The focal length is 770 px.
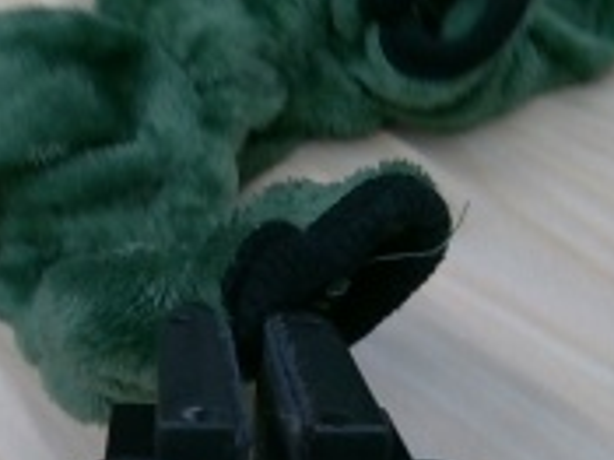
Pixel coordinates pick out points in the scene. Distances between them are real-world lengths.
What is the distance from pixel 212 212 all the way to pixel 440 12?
3.25 inches

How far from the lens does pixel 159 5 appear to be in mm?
214

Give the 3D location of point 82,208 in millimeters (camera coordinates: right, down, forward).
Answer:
(-52, -5, 172)

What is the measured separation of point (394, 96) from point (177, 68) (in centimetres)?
5.9

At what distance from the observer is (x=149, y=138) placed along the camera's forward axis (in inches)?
7.09

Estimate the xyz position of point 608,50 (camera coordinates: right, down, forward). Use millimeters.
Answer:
(85, -51, 246)

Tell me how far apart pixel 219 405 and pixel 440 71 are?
0.482 feet

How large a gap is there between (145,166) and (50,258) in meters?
0.031

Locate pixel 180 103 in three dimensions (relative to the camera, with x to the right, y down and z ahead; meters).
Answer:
(-0.032, -0.032, 0.195)

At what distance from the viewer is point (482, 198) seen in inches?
8.89

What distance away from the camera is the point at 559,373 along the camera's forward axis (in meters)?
0.190

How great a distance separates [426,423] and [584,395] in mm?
37

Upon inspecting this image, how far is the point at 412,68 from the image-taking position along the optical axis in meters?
0.207

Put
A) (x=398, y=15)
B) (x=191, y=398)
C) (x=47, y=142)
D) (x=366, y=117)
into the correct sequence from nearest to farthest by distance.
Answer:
(x=191, y=398) → (x=47, y=142) → (x=398, y=15) → (x=366, y=117)

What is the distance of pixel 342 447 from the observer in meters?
0.072

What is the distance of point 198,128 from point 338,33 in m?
0.055

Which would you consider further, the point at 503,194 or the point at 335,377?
the point at 503,194

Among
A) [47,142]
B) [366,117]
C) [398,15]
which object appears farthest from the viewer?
[366,117]

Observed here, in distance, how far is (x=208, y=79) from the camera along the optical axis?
0.690ft

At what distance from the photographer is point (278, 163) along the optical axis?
0.233 m

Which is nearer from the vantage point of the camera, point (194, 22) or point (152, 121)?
point (152, 121)

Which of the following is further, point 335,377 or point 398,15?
point 398,15

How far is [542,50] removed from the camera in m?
0.245
